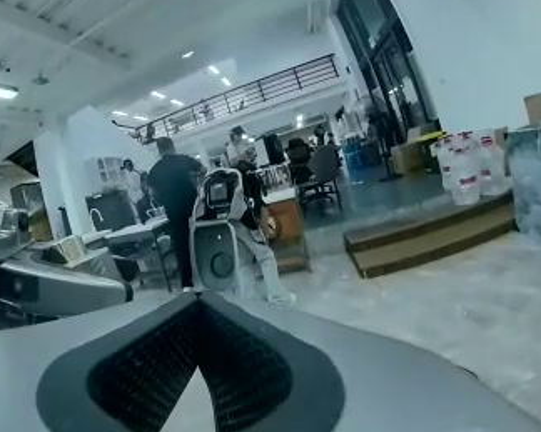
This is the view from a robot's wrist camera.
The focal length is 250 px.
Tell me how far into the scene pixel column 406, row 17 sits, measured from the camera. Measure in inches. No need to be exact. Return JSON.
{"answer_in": 118}
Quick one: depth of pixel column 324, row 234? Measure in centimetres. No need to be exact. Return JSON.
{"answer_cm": 279}
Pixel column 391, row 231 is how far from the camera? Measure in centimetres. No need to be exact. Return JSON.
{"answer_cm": 243}
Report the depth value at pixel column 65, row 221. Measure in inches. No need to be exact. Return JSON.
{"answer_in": 131}
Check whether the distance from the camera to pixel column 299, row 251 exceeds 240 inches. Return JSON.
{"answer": false}
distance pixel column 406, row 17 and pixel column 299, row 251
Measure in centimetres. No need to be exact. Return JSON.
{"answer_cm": 367}
